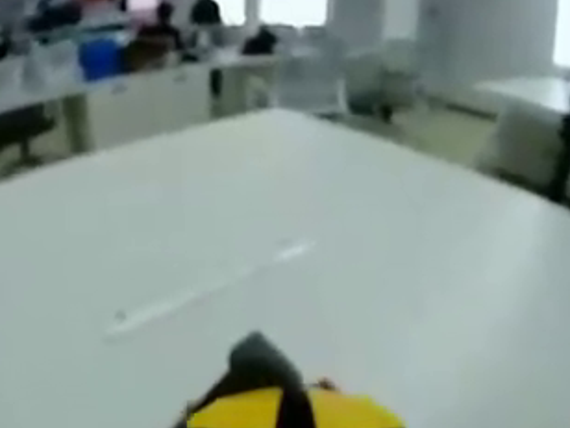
- distance camera to pixel (195,128) (cm): 99.3
- pixel (467,223) camera distance (cm): 56.8
- pixel (480,141) z distance from camera (cm): 349.9
- deeper object, pixel (409,99) vs pixel (369,358): pixel (409,99)
- pixel (369,212) depth (cm): 59.8
